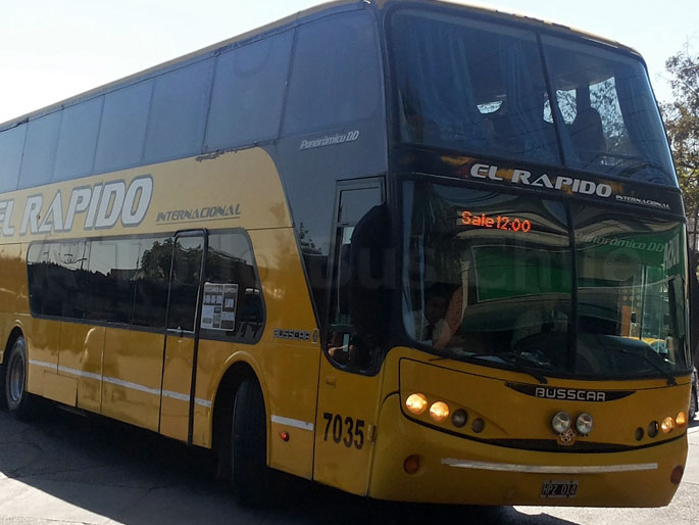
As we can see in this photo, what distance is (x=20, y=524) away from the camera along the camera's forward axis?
8124mm

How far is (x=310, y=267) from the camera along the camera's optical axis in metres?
8.29

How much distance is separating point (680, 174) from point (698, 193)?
1.03 m

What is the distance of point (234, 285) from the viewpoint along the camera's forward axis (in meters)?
9.50

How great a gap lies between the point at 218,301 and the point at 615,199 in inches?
145

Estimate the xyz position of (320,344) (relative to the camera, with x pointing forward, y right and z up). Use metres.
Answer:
(8.02, -0.21, -0.61)

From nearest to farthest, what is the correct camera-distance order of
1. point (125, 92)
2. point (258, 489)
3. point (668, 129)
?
point (258, 489) → point (125, 92) → point (668, 129)

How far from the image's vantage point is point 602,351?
25.3ft

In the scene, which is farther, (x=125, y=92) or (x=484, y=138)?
(x=125, y=92)

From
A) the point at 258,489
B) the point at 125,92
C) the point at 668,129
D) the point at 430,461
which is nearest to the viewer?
the point at 430,461

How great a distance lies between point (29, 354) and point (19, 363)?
1.96 feet

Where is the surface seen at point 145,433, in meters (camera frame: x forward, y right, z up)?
(14.52, -2.77, -2.32)

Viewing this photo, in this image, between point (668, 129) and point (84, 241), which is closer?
point (84, 241)

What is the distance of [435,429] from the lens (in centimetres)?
715

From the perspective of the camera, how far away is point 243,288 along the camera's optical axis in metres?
9.33

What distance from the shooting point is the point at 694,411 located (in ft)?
64.2

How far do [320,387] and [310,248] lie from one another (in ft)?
3.62

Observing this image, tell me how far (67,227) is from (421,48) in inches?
276

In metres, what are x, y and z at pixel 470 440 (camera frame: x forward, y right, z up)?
(7.21, 0.81, -1.19)

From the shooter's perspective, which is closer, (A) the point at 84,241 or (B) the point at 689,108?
(A) the point at 84,241

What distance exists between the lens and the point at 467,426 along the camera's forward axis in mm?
7216

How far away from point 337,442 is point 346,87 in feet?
8.88

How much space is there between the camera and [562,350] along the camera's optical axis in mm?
7530
